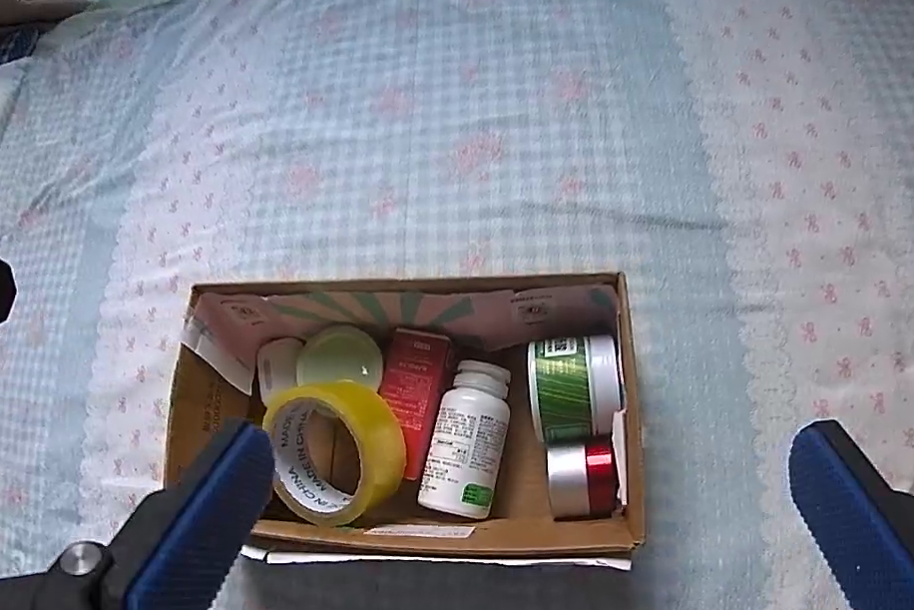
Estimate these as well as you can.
If the image were mirrored left-to-right, which side would the green jar be on relative to the yellow tape roll, right or left? left
With a horizontal ruler's zero at the left edge of the photo, which has the smaller reading, the yellow tape roll or the green jar? the yellow tape roll
